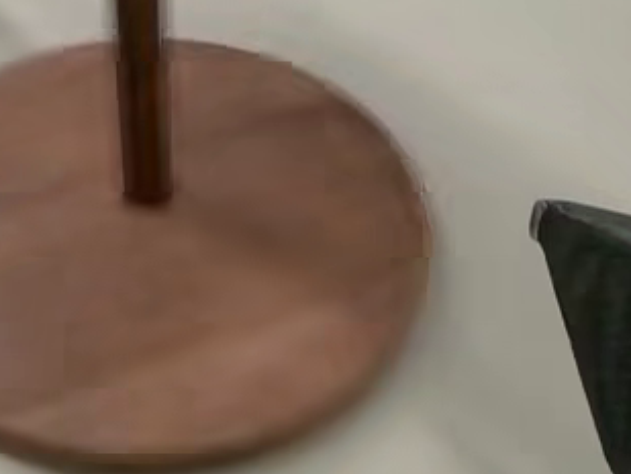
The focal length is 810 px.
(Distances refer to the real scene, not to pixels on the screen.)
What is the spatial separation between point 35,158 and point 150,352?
0.070m

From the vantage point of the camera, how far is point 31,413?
0.158 metres

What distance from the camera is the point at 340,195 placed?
21.6cm

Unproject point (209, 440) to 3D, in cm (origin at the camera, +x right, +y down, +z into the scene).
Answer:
(-2.1, 4.0, 16.2)

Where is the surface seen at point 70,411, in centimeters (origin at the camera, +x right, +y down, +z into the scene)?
(-4.9, 3.5, 16.1)

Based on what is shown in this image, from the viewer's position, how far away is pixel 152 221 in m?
0.199

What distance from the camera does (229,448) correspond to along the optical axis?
0.532ft

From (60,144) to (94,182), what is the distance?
0.063 feet

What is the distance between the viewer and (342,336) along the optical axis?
0.605 ft

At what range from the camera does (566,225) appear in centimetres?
10.1

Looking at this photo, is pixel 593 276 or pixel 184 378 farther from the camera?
pixel 184 378

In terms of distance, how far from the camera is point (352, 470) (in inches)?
6.73

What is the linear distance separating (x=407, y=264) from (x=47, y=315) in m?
0.086

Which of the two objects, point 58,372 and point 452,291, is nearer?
point 58,372

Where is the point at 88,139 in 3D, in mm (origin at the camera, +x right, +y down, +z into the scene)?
(-63, -27, 217)

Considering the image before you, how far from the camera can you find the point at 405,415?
0.182 meters

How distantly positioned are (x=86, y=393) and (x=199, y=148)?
8.2 centimetres

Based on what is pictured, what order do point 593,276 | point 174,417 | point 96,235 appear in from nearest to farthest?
point 593,276, point 174,417, point 96,235

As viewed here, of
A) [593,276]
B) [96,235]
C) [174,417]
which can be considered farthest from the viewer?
[96,235]

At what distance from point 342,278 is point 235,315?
0.028 metres

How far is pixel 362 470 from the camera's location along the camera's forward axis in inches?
6.75
